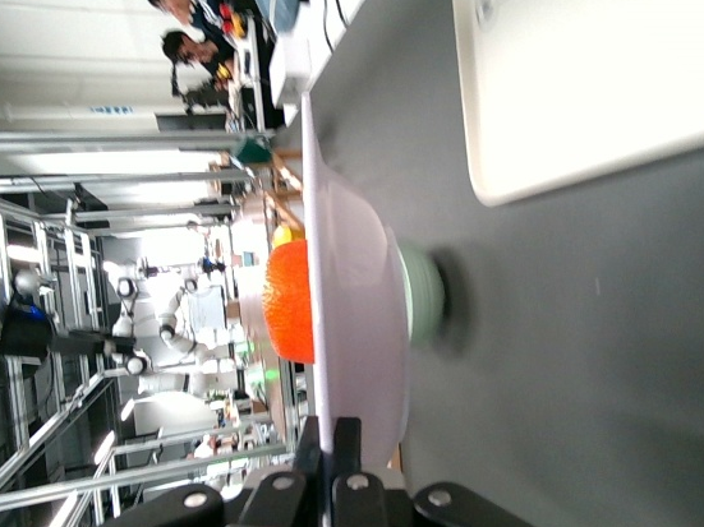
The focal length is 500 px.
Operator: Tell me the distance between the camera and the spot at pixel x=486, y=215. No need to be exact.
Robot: 466 millimetres
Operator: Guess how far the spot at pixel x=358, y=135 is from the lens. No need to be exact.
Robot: 800 millimetres
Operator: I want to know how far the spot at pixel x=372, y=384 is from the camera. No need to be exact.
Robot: 165 millimetres
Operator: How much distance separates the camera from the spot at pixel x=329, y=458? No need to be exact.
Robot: 134 millimetres
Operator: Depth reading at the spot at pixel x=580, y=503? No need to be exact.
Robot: 365 millimetres
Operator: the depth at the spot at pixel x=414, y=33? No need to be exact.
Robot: 582 millimetres
